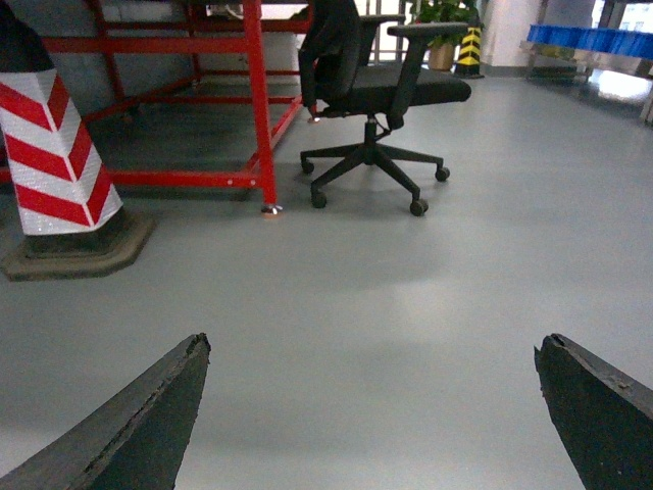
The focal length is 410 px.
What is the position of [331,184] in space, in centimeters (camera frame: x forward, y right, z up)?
(174.1, -1.4, 29.8)

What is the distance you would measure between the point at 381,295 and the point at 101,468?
1.029m

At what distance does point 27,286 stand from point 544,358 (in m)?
1.362

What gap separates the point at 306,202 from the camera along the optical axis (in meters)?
1.583

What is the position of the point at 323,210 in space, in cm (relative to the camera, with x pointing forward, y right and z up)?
(151.9, -3.8, 16.2)

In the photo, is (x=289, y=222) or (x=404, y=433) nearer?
(x=404, y=433)

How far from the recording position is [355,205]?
1.554 meters

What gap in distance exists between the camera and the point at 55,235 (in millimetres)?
1166

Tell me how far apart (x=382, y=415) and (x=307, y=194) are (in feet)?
3.425

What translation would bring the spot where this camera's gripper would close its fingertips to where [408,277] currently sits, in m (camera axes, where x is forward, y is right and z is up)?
(1.052, 0.200, -0.041)

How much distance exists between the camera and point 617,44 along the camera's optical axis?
268.8 cm

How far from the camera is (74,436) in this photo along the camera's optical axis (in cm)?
6.9

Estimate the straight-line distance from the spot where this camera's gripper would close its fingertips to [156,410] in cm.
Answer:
4.9

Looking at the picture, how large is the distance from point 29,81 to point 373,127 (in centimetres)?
111.9

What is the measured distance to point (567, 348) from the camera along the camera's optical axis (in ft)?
0.291

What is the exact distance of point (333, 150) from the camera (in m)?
1.769

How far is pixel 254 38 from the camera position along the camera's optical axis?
3.839 feet

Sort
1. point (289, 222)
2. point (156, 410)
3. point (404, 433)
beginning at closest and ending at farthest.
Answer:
point (156, 410) < point (404, 433) < point (289, 222)

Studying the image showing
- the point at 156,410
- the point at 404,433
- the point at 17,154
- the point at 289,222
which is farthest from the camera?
the point at 289,222

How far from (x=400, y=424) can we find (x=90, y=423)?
30.01 inches

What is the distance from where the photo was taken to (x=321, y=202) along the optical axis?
1.525 meters

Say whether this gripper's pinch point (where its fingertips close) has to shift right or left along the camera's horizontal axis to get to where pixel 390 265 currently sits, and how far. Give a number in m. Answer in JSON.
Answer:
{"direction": "right", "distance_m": 0.154}

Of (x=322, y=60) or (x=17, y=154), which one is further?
(x=322, y=60)

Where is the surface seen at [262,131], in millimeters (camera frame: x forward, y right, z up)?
(1338, -234, 404)

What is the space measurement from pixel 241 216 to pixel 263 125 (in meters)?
0.339

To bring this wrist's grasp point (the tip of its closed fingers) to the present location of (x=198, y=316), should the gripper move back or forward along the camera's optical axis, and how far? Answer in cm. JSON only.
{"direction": "forward", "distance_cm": 90.7}
